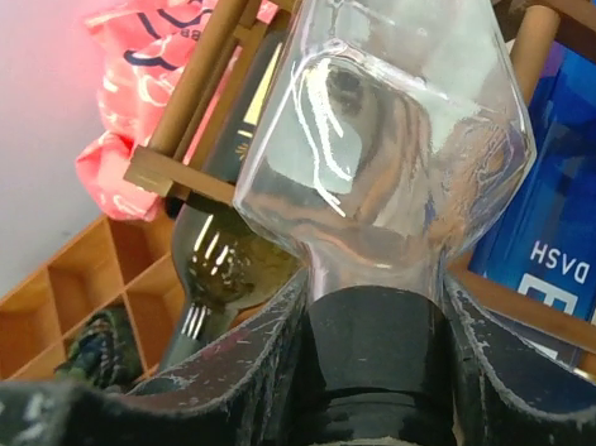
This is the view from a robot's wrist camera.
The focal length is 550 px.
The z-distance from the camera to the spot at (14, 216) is 62.5 centimetres.
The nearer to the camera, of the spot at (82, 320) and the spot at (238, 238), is the spot at (238, 238).
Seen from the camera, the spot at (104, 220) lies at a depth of 56.3 centimetres.
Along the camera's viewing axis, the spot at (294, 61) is 13.8 centimetres out.
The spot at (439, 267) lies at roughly 12.6 centimetres from the camera.
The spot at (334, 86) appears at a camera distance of 13.1 centimetres.
